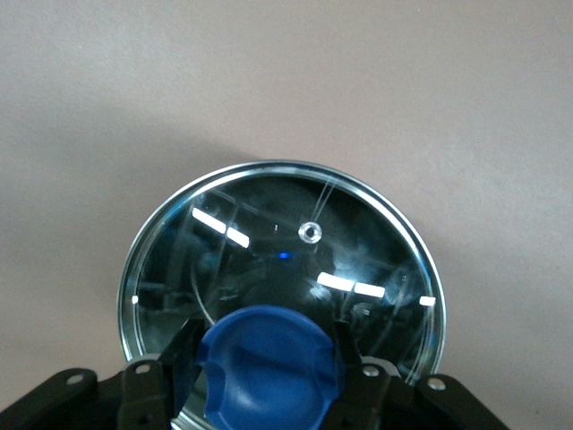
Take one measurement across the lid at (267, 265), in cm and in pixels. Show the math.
Actual size: about 15.1 cm
Opposite edges: (130, 253), (439, 280)
Size in the image = sqrt((439 - 130)^2 + (280 - 253)^2) = 310 px
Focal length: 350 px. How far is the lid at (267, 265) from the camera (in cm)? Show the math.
Depth = focal length * actual size / size in the image = 350 * 15.1 / 310 = 17.0 cm
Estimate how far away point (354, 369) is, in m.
0.117
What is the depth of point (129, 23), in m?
0.245
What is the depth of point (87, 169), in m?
0.262
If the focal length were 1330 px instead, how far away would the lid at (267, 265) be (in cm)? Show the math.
Depth = focal length * actual size / size in the image = 1330 * 15.1 / 310 = 64.8 cm
